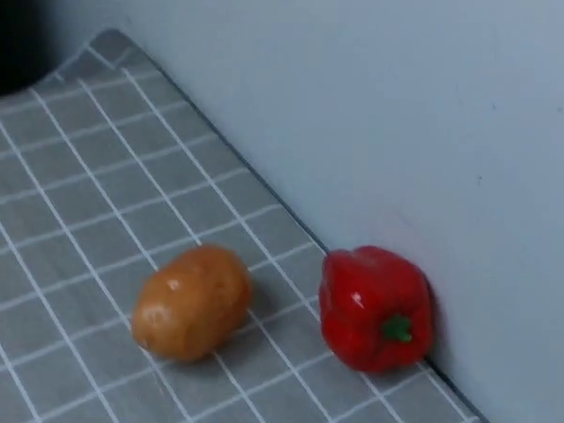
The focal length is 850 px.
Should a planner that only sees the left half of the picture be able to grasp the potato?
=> Yes
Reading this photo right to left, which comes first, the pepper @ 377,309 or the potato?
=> The pepper
